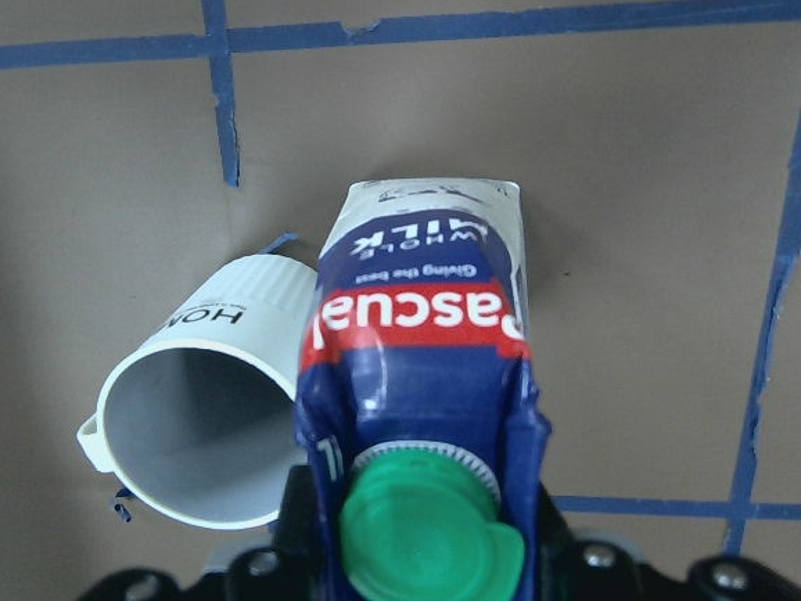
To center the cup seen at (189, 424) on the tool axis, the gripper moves 8.8 cm left and 2.5 cm down.
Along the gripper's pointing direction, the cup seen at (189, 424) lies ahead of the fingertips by 12.2 cm.
